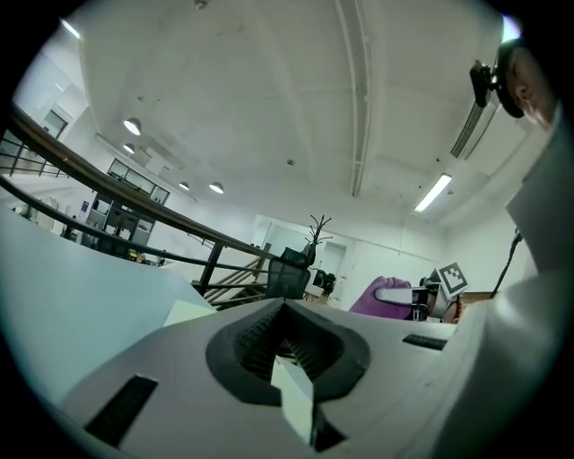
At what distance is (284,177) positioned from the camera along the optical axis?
4070 millimetres

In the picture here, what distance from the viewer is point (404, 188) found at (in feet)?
8.271

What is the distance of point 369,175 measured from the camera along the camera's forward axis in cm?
265.3

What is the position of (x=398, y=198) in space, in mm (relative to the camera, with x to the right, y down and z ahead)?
(2918, -811, 2897)

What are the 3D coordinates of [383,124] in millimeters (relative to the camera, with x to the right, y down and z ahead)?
(1549, -1692, 1562)

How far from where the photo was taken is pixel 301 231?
5.210 meters

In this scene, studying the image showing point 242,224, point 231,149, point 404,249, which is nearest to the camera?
point 404,249

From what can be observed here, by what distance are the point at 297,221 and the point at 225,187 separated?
10.388ft

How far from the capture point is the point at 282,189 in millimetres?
4157

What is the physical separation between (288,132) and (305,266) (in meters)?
2.688

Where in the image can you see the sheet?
[296, 401]

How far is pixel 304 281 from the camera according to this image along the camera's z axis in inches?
55.87

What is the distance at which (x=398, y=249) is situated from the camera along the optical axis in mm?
2848

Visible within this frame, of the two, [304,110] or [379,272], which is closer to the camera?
[304,110]

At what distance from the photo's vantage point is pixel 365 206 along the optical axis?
3.363 m

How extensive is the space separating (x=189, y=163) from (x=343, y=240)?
22.951ft

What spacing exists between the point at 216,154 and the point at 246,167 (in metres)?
1.087

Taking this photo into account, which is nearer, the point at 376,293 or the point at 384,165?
the point at 376,293
